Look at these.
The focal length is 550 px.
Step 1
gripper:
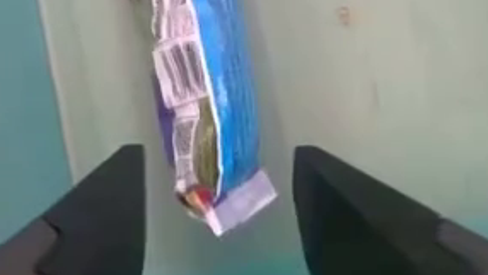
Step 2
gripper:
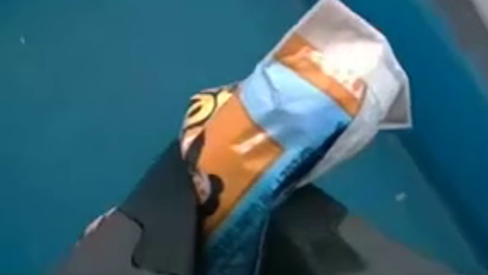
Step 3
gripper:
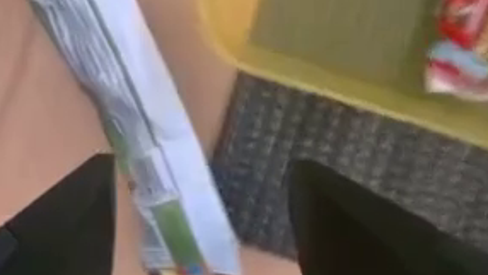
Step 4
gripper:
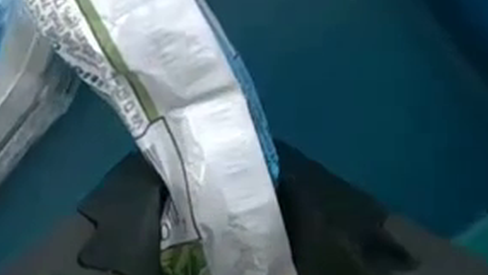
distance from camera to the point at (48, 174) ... 13.4 centimeters.
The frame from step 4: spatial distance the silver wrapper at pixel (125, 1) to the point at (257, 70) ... 5.8 centimeters.
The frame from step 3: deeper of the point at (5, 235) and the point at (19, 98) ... The point at (19, 98).
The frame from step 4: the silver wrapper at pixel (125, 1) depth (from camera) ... 7.9 centimeters.
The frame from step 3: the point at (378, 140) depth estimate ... 22.3 centimeters.
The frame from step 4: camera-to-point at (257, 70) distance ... 13.3 centimeters.
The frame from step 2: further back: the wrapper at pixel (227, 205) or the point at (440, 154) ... The point at (440, 154).
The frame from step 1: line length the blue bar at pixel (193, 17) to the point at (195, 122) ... 2.9 centimeters.
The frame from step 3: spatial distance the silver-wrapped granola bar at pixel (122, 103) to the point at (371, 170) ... 9.9 centimeters.
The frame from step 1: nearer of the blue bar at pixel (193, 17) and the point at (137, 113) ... The blue bar at pixel (193, 17).
